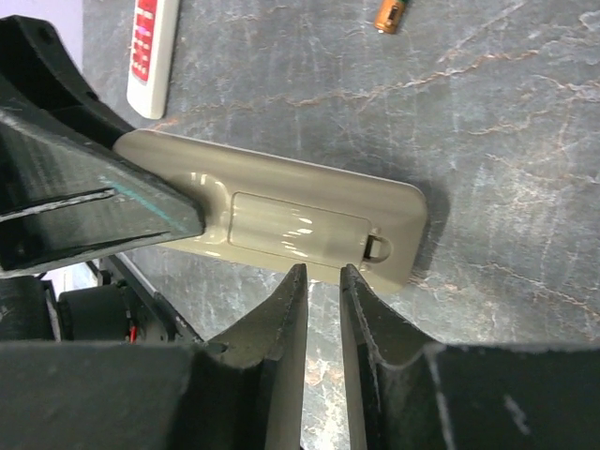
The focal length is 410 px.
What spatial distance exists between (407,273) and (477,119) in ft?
0.220

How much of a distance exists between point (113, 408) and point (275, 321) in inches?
2.37

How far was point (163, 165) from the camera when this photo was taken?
16.4 cm

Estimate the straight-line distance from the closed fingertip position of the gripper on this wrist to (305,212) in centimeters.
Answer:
2.5

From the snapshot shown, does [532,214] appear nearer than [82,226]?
Yes

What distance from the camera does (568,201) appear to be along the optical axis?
0.425ft

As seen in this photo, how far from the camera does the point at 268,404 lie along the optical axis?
5.3cm

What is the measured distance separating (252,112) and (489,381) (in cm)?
25.1

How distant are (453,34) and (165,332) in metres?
0.330

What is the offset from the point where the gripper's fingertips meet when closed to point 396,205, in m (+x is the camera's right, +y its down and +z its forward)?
(0.029, -0.025, 0.008)

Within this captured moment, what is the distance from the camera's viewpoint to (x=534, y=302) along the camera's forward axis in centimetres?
14.0

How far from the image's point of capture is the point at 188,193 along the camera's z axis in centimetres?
16.5

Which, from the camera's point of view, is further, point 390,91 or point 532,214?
point 390,91

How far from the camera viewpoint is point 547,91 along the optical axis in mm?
132

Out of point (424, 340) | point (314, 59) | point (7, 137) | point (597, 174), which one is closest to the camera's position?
point (424, 340)

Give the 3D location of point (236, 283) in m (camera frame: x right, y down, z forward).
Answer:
(-0.044, 0.042, 0.293)

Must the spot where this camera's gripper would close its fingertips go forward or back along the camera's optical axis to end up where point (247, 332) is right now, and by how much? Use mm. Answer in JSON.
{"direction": "back", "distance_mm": 63}

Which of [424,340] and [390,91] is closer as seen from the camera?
[424,340]

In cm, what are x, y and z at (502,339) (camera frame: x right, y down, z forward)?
(7.8, 4.4, 15.0)

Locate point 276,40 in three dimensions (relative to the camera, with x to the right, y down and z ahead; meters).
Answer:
(-0.014, -0.109, 0.240)

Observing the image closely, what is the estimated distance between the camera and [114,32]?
0.442 metres

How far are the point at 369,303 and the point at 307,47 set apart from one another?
0.166 metres

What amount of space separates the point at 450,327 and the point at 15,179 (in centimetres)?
18.4

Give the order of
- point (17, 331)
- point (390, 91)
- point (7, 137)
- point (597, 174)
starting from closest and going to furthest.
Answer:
point (597, 174)
point (7, 137)
point (390, 91)
point (17, 331)

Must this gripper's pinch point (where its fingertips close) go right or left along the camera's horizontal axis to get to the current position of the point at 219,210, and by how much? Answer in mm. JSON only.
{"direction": "left", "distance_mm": 40}

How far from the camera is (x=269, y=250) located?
16.6cm

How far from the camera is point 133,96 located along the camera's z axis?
1.222ft
